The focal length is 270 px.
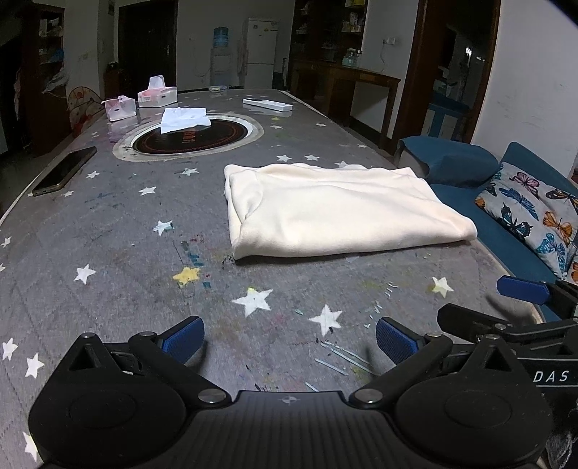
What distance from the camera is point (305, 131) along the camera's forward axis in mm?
515

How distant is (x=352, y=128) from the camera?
2.883 meters

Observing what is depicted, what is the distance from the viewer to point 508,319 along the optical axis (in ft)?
0.642

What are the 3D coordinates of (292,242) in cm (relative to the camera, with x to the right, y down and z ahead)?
(0.1, -0.8, 21.3)

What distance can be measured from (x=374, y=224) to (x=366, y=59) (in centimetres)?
295.1

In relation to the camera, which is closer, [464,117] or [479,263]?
[479,263]

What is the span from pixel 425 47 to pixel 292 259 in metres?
2.548

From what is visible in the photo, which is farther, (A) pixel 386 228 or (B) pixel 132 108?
(B) pixel 132 108

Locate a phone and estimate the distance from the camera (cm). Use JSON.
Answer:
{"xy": [67, 170], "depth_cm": 32.8}

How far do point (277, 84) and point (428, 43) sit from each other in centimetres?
300.7

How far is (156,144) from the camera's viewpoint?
0.430 m

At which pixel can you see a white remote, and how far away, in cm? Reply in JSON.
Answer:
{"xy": [267, 105], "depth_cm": 64.5}

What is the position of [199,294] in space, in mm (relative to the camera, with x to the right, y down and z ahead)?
(-69, 31, 193)

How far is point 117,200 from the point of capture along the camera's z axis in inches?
11.02

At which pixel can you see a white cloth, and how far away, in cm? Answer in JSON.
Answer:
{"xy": [184, 121], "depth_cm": 52.8}

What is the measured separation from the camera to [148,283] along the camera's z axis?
0.194 m

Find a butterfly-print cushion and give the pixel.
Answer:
(531, 213)

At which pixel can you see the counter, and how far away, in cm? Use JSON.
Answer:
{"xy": [126, 253], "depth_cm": 21.6}

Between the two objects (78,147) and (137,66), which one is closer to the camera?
(78,147)

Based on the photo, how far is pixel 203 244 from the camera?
0.234 metres

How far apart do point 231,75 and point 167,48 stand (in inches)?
50.53

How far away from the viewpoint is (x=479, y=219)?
95.2 cm
